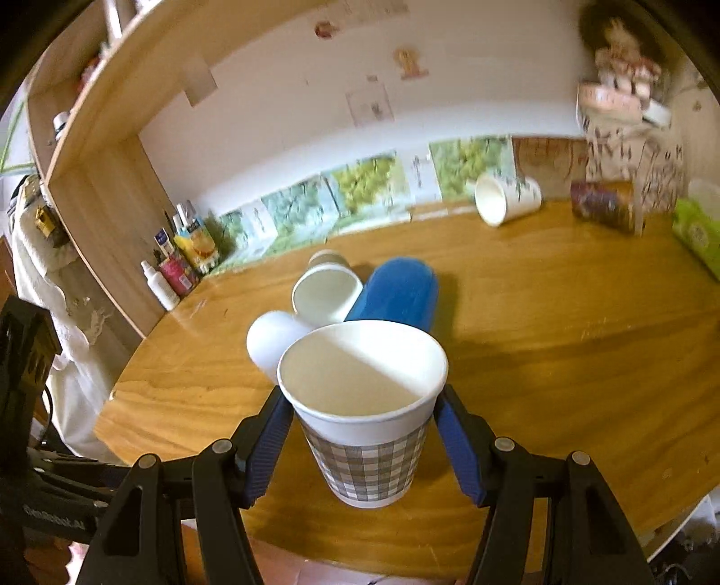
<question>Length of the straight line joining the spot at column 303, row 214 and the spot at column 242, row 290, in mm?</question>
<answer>222 mm.</answer>
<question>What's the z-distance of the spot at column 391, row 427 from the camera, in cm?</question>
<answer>8.9 cm.</answer>
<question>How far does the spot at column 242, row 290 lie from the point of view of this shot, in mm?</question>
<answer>453 mm.</answer>
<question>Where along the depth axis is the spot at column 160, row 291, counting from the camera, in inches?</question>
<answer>19.9 in.</answer>
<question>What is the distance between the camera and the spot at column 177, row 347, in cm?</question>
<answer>39.7 cm.</answer>
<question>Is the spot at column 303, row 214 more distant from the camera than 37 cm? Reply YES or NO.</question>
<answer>YES.</answer>
